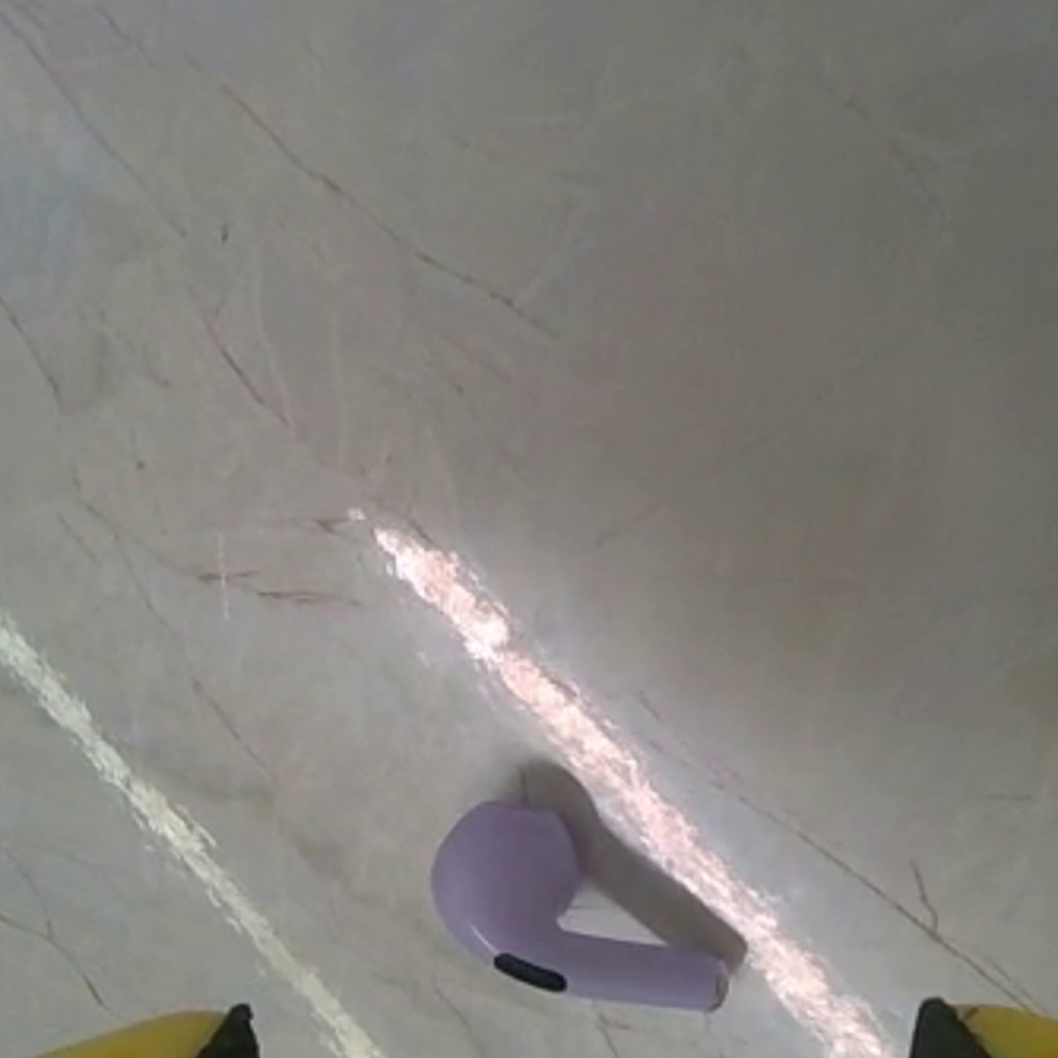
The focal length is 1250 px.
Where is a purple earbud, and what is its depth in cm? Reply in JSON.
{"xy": [508, 872], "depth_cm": 12.9}
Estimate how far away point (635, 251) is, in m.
0.116
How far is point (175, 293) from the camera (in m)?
0.137
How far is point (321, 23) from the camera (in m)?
0.122
